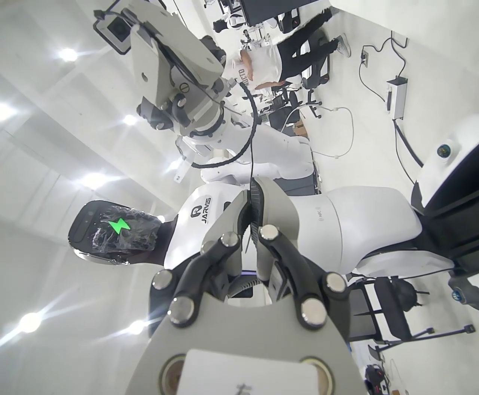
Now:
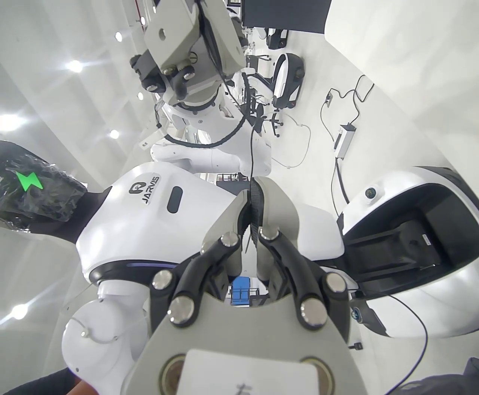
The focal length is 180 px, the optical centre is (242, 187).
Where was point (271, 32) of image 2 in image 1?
[281, 17]
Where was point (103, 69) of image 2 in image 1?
hidden
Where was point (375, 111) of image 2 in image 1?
[424, 53]
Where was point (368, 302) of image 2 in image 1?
[470, 279]
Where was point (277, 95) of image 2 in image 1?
[305, 76]
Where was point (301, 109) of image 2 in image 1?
[337, 80]
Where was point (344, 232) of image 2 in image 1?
[424, 204]
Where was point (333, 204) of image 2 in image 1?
[404, 172]
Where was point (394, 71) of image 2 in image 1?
[414, 18]
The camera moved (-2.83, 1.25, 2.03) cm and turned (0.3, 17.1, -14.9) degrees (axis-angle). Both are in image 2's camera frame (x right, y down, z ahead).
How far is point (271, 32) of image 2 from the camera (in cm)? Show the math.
Same point in image 1: (281, 17)
Lens distortion: too large to triangulate
Depth by eye ≈ 289.5 cm
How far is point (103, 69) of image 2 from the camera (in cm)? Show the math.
Same point in image 1: hidden, so can't triangulate
Depth by eye ≈ 332.2 cm
